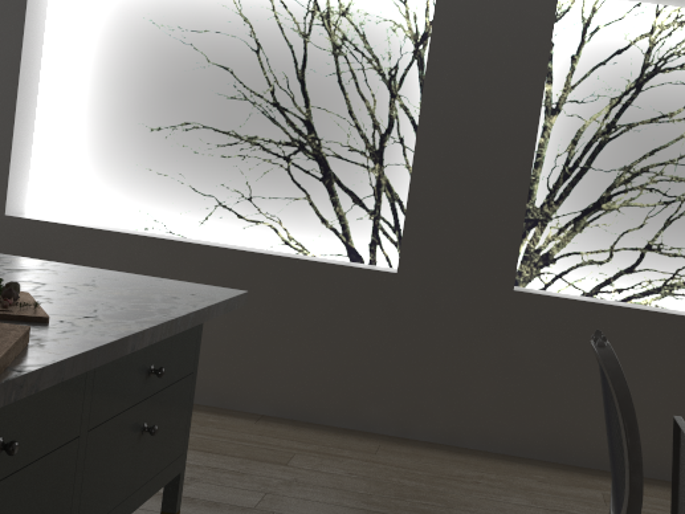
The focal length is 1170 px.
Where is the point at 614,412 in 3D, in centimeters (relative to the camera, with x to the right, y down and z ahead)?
(53, 31, 229)

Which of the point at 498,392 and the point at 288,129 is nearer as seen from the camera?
the point at 498,392

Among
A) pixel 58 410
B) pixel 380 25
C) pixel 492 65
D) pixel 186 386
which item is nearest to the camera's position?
pixel 58 410

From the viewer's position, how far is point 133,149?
5.49 m

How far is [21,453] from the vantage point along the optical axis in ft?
6.55

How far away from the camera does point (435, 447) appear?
4855mm

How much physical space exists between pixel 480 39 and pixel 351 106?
754 mm

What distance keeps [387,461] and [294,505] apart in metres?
0.82

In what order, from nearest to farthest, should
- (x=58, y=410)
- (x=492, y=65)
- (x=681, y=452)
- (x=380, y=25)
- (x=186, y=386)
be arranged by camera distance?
1. (x=681, y=452)
2. (x=58, y=410)
3. (x=186, y=386)
4. (x=492, y=65)
5. (x=380, y=25)

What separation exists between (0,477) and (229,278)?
3136 millimetres

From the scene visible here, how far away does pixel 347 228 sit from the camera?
5.37m

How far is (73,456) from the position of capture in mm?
2254

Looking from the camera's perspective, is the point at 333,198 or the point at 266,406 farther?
the point at 333,198

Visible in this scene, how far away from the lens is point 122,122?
18.0 feet

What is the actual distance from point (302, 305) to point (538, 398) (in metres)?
1.07

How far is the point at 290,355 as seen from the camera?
16.5 feet

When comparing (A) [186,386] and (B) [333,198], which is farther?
(B) [333,198]

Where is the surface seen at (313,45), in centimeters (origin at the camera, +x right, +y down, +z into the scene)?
(-13, -95, 535)

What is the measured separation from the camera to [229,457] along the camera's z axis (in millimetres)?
4235

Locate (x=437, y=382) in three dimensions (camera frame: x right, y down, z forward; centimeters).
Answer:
(40, 53, 494)

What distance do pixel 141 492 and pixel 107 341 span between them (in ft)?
2.54

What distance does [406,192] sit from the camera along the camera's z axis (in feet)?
17.5

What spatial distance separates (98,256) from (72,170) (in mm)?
620
